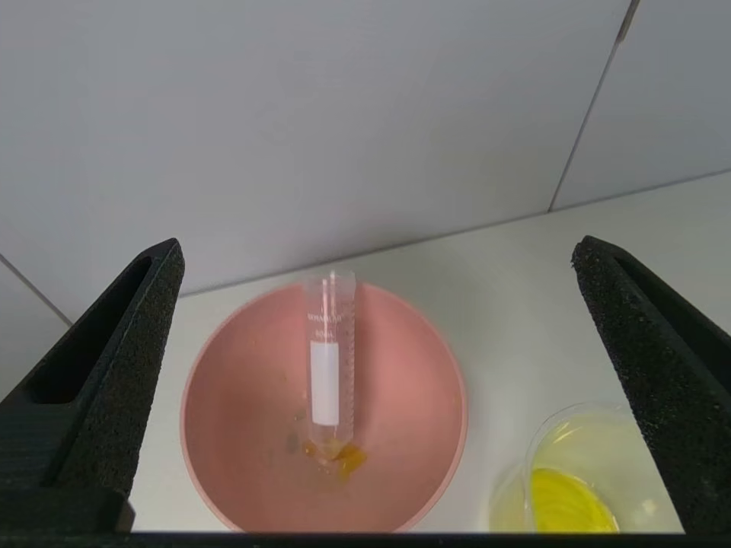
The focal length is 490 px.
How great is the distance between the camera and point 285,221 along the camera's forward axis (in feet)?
1.136

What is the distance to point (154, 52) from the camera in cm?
22.3

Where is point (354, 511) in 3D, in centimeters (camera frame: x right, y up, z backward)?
(-0.7, -13.2, -27.3)

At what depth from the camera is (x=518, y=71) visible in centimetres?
29.5

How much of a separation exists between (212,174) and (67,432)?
0.811 ft

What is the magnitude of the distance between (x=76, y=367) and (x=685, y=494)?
0.101 m

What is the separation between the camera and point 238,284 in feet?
1.272

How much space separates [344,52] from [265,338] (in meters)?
0.172

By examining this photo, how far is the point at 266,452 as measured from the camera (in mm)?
297

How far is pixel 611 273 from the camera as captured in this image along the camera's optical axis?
0.104 m

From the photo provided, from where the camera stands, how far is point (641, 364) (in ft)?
0.308

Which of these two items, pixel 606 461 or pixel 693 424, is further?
pixel 606 461

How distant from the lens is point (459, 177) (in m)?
0.360

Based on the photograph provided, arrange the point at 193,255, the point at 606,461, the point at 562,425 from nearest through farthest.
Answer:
the point at 562,425, the point at 606,461, the point at 193,255

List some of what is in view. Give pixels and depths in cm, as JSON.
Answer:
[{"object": "pink bowl", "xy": [458, 396], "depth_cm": 25.3}]

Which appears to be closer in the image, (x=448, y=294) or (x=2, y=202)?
(x=2, y=202)

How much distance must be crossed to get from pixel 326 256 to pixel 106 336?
1.021 feet

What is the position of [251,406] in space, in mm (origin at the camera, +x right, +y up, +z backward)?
(-72, -83, -303)
